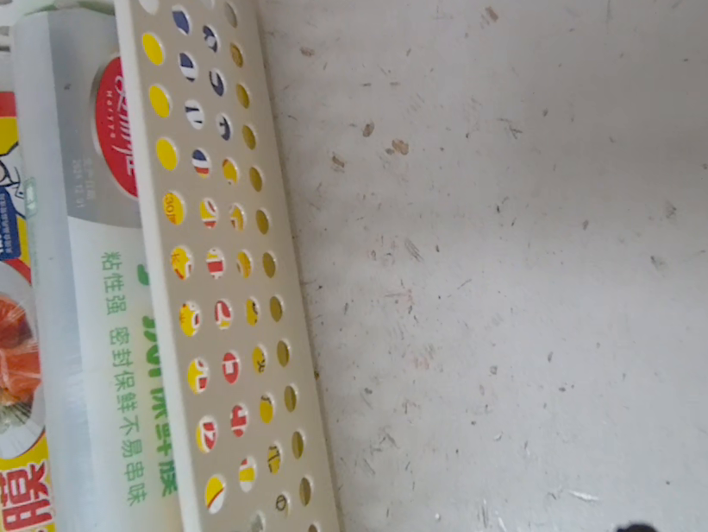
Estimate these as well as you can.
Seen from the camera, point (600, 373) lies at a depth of 0.18 metres.
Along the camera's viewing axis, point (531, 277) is 0.19 metres out.
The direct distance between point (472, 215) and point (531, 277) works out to 0.03 metres.
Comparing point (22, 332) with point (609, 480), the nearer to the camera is point (609, 480).
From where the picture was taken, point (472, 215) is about 0.20 metres away.
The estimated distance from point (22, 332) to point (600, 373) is 0.21 metres.
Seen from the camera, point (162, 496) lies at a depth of 0.21 metres.
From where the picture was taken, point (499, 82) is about 0.20 metres away.
